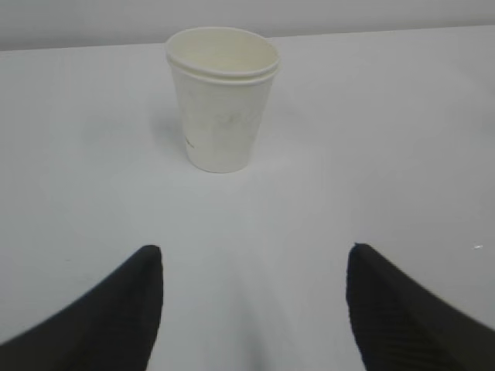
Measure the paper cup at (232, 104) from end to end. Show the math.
Physical size ≈ 10.5 cm
Edges: (216, 27), (246, 166)
Size in pixels = sqrt((246 - 216)^2 + (166 - 27)^2) = 142 px
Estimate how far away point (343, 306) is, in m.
0.21
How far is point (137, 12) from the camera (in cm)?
45.1
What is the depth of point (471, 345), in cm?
6.7
